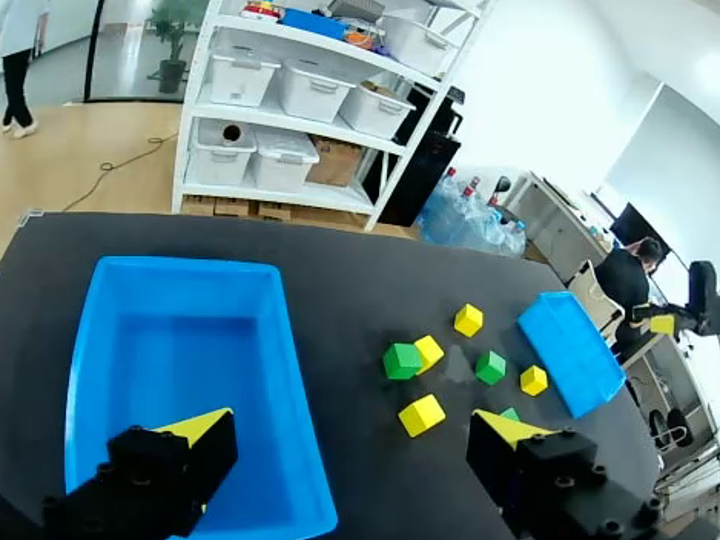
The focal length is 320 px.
Along the camera's viewing axis, point (452, 203) is 77.2 inches out.
Point (72, 295) has a depth from the camera of 9.4 inches.
distance from point (559, 160) to point (627, 255) is roughly 64.0 inches
A straight line from point (72, 295) to point (97, 459) would be 7.2 inches long.
From point (452, 203) to point (218, 467) it is 80.2 inches.
